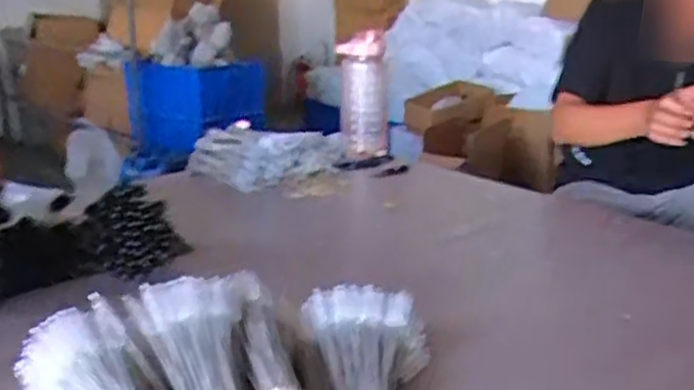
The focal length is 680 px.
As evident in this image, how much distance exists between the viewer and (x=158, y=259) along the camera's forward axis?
935 mm

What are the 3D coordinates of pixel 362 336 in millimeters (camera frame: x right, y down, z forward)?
(16, 142, 681)

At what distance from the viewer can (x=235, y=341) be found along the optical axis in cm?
63.1

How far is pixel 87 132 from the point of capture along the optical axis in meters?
2.79

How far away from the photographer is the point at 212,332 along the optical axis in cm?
63.1

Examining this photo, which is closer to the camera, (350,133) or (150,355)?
(150,355)

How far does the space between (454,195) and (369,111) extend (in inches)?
15.08

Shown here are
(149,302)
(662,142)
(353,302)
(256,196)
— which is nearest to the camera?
(149,302)

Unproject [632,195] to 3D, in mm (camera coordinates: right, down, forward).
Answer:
(614, 1, 1459)

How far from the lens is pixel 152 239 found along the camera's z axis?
0.92 m

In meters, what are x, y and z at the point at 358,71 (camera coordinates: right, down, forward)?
(0.027, -0.284, 1.566)

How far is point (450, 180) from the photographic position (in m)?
1.35

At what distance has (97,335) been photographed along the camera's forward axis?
1.948 feet

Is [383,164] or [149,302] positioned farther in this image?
[383,164]

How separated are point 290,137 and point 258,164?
8.5cm

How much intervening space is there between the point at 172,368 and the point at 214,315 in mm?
73

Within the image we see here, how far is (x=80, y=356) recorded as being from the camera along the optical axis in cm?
57.0

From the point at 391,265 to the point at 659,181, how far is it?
79.4 centimetres

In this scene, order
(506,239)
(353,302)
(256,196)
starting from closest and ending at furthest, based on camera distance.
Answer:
1. (353,302)
2. (506,239)
3. (256,196)

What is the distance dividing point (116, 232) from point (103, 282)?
0.07 meters

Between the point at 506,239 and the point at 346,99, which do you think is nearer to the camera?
the point at 506,239

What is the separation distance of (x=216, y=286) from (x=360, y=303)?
0.15 m

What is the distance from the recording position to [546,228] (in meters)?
1.12
